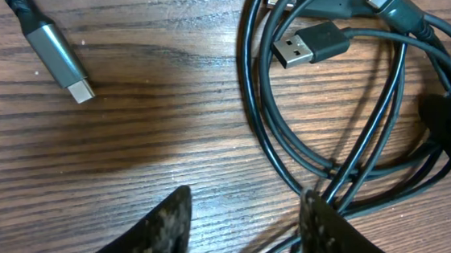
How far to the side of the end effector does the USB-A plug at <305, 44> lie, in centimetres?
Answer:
Right: 2.4 cm
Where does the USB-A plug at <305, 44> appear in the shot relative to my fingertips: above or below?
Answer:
Above
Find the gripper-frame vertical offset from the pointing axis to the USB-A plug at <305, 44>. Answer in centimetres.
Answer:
Up: 4.9 cm
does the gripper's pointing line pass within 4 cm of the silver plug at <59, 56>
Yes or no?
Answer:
No
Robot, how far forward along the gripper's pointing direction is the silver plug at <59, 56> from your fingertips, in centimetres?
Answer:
Around 1.8 cm
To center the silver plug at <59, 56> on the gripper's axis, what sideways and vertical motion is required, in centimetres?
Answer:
Left: 6.5 cm, up: 4.9 cm
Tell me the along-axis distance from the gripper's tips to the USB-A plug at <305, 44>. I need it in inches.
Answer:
Around 1.4 in
